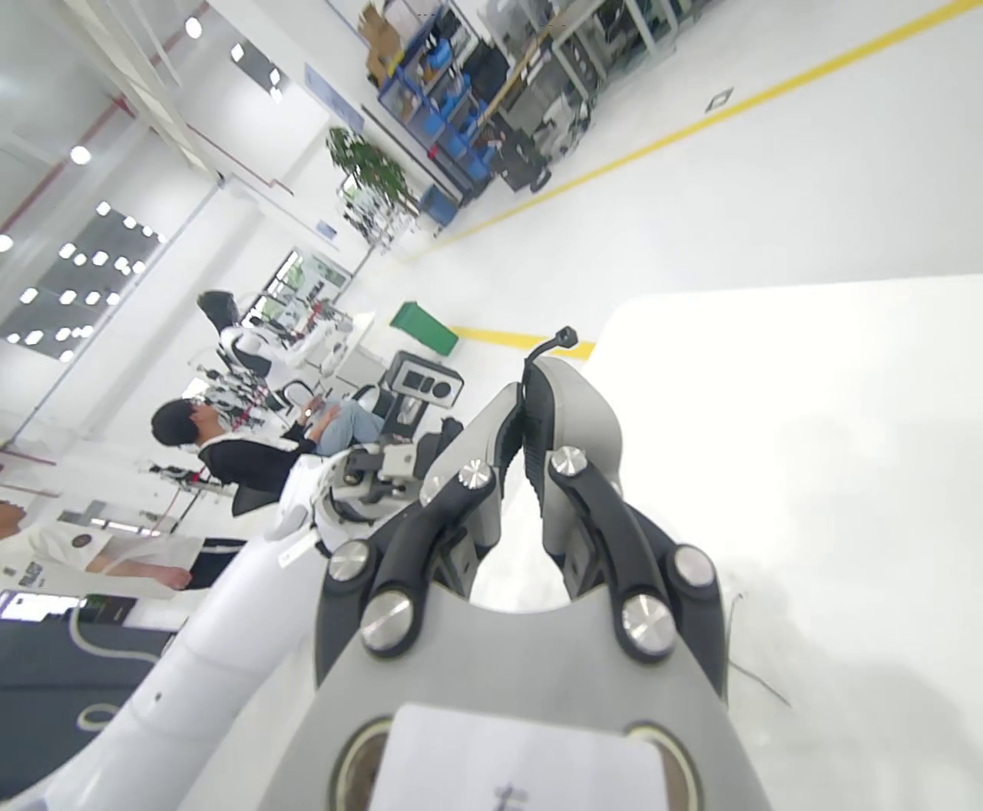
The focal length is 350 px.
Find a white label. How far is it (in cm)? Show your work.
Pixel: (445, 759)
Opposite edges: (383, 757), (660, 757)
Apparent span = 660 - 383 = 277 px
Actual span: about 3.6 cm
Depth = focal length * actual span / apparent span = 350 * 3.6 / 277 = 4.5 cm
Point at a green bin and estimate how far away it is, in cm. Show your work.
Pixel: (411, 319)
Opposite edges: (398, 311), (455, 344)
Apparent span = sqrt((455 - 398)^2 + (344 - 311)^2) = 66 px
Actual span: about 48.6 cm
Depth = focal length * actual span / apparent span = 350 * 48.6 / 66 = 257.7 cm
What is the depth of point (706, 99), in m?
2.031
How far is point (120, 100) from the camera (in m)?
4.795
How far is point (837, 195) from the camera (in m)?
1.159
